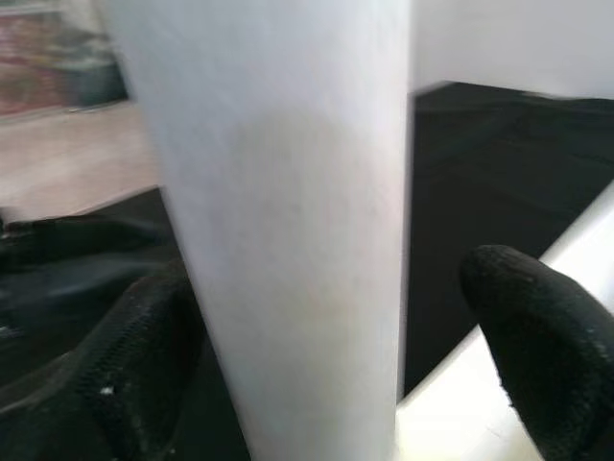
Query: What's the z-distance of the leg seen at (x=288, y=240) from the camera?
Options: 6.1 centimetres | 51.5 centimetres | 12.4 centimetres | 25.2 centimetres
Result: 6.1 centimetres
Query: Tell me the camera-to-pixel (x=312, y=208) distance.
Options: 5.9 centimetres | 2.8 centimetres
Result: 5.9 centimetres
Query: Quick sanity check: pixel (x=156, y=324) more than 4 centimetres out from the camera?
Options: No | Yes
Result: Yes
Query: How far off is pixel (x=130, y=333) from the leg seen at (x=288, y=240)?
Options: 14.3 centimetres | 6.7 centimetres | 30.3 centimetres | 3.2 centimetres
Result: 3.2 centimetres
